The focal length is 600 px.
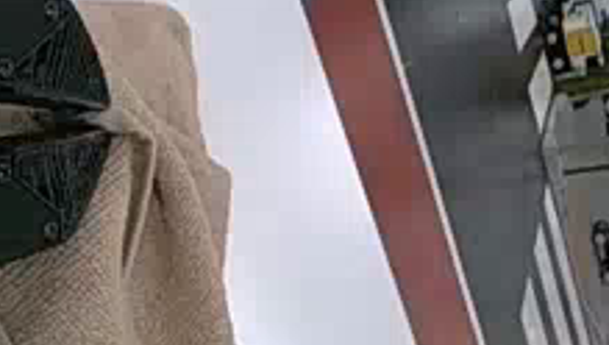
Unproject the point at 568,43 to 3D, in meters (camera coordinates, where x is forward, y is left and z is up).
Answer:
(8.185, -3.673, 1.798)

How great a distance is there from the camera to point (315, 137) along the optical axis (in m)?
0.573

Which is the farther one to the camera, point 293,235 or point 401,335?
point 401,335

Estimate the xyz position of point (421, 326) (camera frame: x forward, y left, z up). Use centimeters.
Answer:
(283.8, -53.8, -70.7)

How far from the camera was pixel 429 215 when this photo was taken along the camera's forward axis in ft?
10.428

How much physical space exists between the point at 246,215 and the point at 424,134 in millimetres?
2933

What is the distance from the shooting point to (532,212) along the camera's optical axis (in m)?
5.603

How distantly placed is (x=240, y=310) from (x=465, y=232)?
11.178ft

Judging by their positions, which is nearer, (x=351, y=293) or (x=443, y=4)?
(x=351, y=293)

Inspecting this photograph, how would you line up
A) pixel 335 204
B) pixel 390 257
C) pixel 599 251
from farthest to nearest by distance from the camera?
pixel 599 251 > pixel 390 257 > pixel 335 204

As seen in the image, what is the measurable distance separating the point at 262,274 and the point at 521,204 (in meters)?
5.154

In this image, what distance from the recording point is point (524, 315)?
15.144 ft

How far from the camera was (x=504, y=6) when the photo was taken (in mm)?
6252

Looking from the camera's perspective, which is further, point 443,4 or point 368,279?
point 443,4

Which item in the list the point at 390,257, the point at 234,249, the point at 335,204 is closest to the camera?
the point at 234,249

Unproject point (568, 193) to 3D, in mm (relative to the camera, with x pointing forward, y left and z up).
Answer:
(7295, -3202, -249)

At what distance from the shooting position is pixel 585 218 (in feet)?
26.293

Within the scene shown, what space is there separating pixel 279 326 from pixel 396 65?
2.755m

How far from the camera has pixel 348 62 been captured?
2.604 meters

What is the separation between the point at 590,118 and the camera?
9.210m

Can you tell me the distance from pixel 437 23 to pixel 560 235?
3.567 meters

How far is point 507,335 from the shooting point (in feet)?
13.503

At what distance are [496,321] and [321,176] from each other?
12.209 ft
